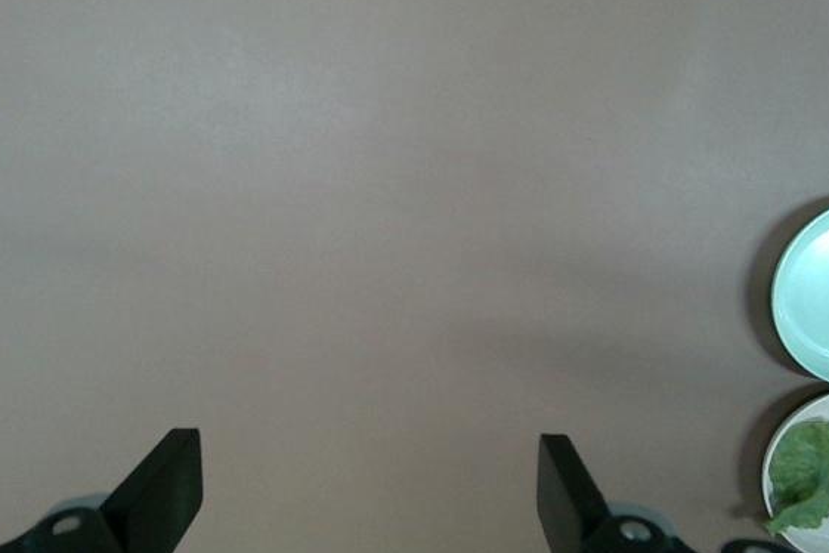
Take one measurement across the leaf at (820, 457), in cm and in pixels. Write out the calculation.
Physical size ≈ 11.2 cm
Edges: (820, 420), (820, 525)
Size in the image = 525 − 420 = 105 px
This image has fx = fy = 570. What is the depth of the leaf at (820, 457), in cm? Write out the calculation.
Distance = focal length × physical size / size in the image = 570 × 11.2 / 105 = 60.8 cm
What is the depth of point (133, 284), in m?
0.613
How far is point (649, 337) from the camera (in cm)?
60.8
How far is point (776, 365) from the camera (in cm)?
60.8
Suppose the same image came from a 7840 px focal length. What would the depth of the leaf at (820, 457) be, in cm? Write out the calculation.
Distance = focal length × physical size / size in the image = 7840 × 11.2 / 105 = 836.3 cm
